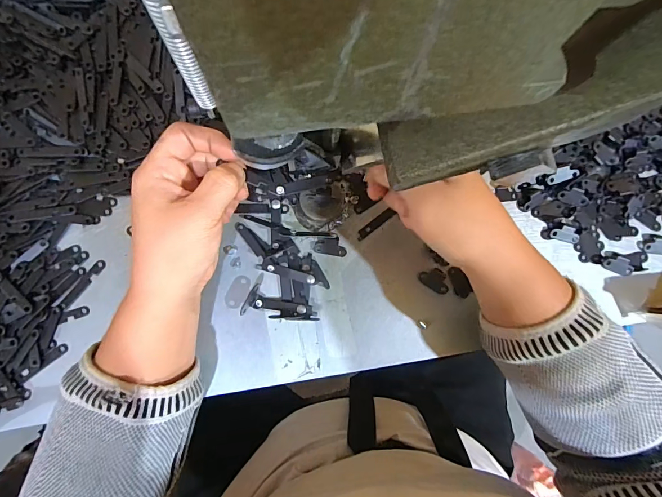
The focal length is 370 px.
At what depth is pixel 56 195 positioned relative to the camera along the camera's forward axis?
0.318m

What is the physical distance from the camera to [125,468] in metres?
0.239

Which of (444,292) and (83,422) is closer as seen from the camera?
(83,422)

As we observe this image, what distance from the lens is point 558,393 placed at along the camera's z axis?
0.815ft

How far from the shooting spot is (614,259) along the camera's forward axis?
34.3cm

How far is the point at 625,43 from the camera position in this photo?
0.362ft

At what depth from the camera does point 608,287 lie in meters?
0.344

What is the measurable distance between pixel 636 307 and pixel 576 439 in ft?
0.546

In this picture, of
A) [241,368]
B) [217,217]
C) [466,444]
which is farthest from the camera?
[466,444]

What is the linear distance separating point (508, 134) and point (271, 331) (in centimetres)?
24.4

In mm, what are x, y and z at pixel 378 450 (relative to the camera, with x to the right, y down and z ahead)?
(50, 211, 381)

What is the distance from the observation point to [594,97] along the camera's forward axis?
0.117 metres

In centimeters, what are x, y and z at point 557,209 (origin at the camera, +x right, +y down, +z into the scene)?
(21.5, -3.7, 34.8)

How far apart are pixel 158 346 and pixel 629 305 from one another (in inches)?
16.06

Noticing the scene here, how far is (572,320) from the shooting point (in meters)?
0.229

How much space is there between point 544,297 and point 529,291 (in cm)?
1.1

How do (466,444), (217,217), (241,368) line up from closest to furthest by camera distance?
(217,217)
(241,368)
(466,444)

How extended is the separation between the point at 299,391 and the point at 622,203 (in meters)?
0.508

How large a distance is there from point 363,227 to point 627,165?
0.268 meters

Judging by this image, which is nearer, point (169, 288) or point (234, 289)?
point (169, 288)

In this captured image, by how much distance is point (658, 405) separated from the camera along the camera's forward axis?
9.30 inches

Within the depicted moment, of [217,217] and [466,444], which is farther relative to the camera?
[466,444]

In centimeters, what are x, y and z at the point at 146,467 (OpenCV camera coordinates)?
(-12.5, 14.8, 24.7)
